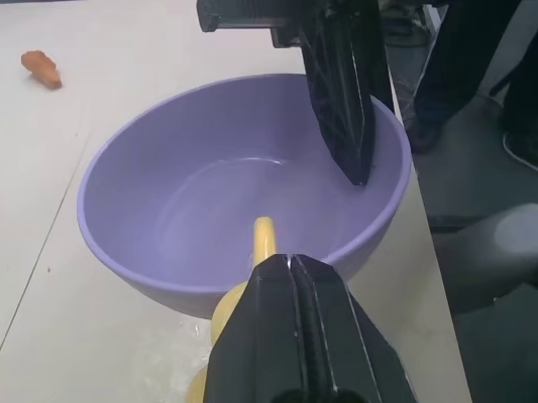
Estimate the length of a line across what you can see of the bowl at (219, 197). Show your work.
Actual size ≈ 13.3 cm
Edges: (83, 236), (408, 145)
Apparent size = √((408 − 83)² + (236 − 145)²) = 337 px
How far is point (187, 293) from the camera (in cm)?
13.2
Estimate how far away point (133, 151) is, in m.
0.206
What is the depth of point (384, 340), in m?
0.064
